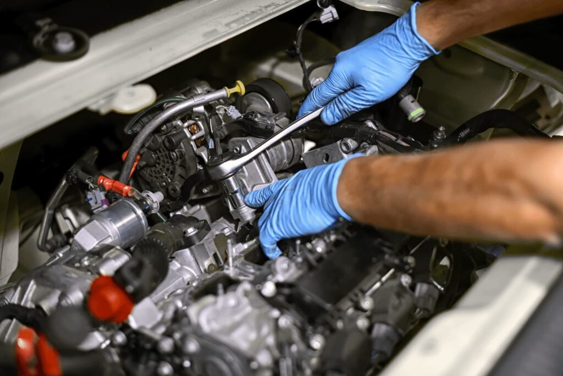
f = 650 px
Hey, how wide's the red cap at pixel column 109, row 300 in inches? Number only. 2.1
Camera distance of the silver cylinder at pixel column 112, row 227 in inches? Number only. 33.2
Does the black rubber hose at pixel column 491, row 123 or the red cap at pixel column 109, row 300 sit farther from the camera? black rubber hose
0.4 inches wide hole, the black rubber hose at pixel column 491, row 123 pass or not No
